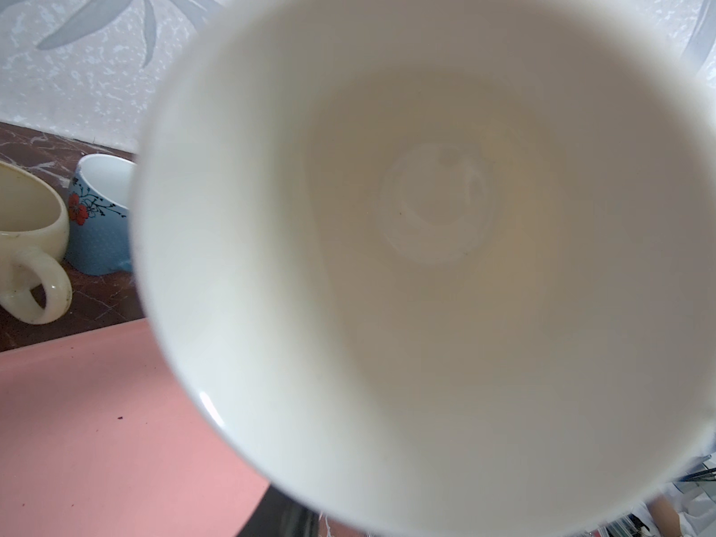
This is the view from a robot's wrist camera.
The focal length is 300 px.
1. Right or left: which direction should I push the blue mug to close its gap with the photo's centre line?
right
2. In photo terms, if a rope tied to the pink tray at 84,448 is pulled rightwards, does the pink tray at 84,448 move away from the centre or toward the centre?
toward the centre
